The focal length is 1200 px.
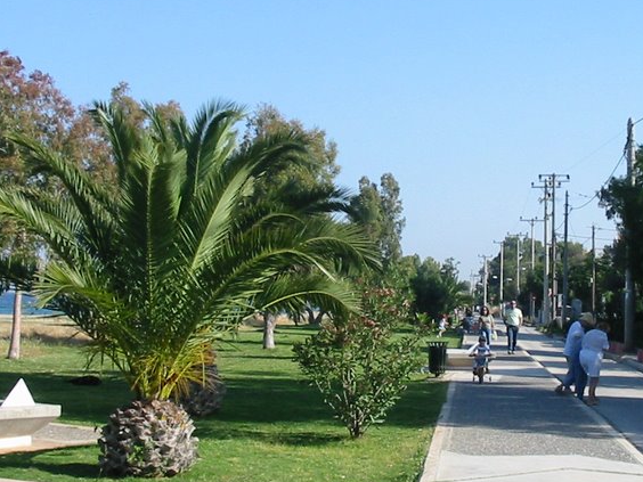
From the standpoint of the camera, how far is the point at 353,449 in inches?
599

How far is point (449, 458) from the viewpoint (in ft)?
45.9

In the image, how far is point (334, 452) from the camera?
48.8ft

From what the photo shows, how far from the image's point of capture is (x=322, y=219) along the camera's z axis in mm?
15444

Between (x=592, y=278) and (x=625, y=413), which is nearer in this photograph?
(x=625, y=413)

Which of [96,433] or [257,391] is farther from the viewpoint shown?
[257,391]

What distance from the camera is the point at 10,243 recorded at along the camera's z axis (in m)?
31.5

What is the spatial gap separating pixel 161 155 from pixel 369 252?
3.69 meters

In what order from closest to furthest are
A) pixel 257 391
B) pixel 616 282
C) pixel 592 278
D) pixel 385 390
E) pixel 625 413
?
pixel 385 390, pixel 625 413, pixel 257 391, pixel 616 282, pixel 592 278

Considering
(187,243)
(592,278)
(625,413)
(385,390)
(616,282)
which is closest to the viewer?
(187,243)

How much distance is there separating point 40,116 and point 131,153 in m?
21.1

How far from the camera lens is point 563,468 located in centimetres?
1302

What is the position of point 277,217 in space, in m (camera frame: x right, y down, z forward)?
(-0.63, -0.34, 17.20)

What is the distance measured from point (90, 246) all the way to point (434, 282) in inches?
1294

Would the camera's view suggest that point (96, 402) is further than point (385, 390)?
Yes

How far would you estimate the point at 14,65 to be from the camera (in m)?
32.7

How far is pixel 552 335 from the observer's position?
71.0 metres

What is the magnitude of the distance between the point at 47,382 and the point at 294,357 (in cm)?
1055

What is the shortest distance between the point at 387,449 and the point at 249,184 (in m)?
3.95

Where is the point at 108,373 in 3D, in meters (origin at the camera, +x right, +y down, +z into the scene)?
(-5.09, 3.17, 28.94)

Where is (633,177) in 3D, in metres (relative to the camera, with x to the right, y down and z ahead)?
(11.31, -2.31, 43.04)

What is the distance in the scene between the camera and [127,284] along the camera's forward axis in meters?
13.1

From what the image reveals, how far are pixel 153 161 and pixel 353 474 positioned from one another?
402cm
